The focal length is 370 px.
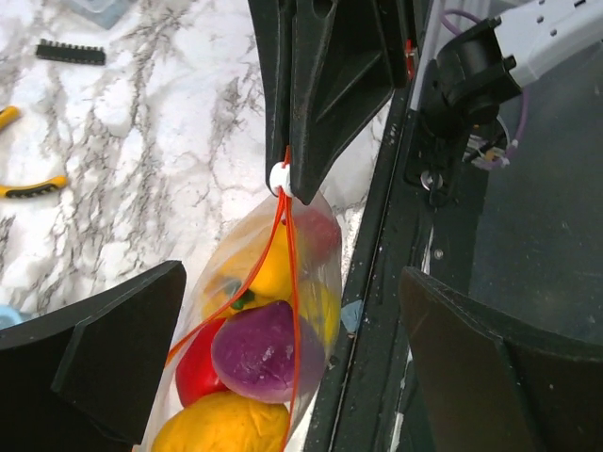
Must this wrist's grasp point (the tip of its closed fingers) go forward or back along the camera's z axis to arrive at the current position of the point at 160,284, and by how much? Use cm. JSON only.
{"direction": "back", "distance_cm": 2.3}

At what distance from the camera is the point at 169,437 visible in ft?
0.756

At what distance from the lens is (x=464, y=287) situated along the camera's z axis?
455 millimetres

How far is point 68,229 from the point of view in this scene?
405 millimetres

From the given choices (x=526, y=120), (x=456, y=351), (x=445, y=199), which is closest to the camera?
(x=456, y=351)

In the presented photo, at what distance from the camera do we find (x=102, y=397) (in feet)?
0.299

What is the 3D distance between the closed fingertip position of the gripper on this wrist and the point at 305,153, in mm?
55

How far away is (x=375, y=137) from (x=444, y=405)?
43.1 cm

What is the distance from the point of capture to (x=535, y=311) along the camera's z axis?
1.518 ft

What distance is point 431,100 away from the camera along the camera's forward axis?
48.3cm

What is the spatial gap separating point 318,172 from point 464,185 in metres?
0.378

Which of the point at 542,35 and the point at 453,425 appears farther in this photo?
the point at 542,35

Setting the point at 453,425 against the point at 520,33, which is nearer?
the point at 453,425

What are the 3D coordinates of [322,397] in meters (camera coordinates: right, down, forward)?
(0.020, 0.184, 0.403)

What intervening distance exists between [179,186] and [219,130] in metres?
0.088

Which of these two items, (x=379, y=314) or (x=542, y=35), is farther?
(x=379, y=314)

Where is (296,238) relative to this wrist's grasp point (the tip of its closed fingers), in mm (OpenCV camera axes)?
(3, -15, 33)

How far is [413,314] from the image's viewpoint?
13.0 cm

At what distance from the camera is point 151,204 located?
425 mm

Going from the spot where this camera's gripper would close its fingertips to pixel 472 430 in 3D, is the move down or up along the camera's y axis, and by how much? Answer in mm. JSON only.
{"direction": "down", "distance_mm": 27}

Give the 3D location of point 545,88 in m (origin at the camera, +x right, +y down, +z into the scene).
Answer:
(0.365, -0.214, 0.553)

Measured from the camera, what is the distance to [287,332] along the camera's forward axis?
22.7 centimetres

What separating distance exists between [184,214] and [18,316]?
0.183 meters

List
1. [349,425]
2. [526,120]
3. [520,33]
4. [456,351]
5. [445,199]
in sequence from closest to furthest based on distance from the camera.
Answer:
1. [456,351]
2. [520,33]
3. [349,425]
4. [445,199]
5. [526,120]

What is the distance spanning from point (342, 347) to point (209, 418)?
0.707 feet

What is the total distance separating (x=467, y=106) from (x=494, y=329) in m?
0.370

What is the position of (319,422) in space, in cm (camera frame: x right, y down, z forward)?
(1.7, 20.7, 39.6)
